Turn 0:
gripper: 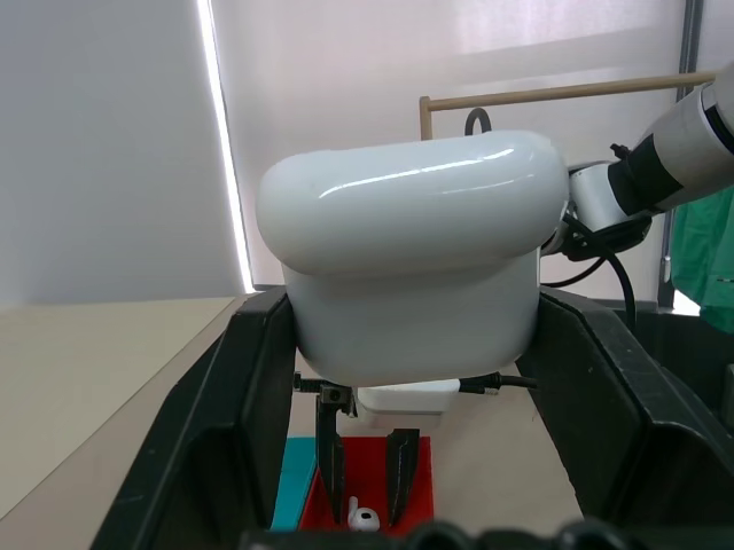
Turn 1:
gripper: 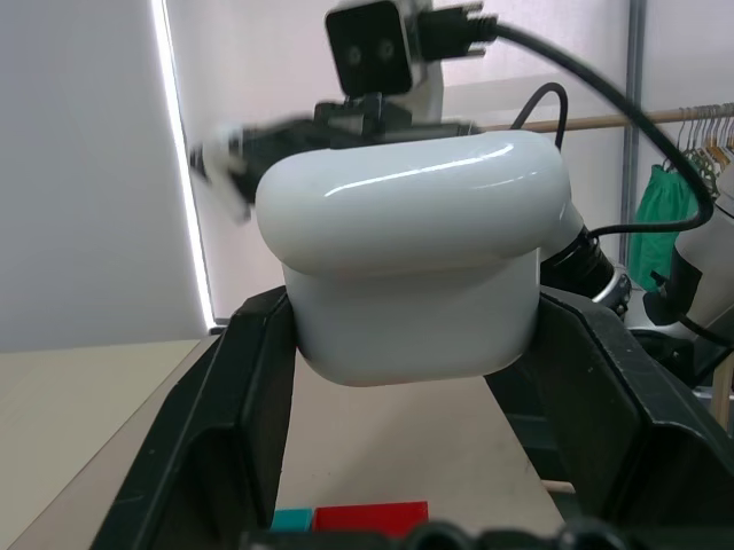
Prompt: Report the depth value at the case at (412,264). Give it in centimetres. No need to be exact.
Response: Close to 8 cm.

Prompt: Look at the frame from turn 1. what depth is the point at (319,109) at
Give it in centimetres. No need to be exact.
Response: The depth is 20 cm.

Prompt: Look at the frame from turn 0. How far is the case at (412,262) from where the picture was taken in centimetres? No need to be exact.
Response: 8 cm, roughly.

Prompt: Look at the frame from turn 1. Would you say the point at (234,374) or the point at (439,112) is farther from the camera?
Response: Farther: the point at (439,112)

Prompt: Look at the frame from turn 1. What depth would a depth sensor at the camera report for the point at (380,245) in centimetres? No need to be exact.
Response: It's 8 cm away.

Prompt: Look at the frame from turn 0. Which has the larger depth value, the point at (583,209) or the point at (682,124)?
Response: The point at (583,209) sits farther back.

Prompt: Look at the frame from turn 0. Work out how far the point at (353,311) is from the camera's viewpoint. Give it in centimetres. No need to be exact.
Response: I'd say 9 cm.

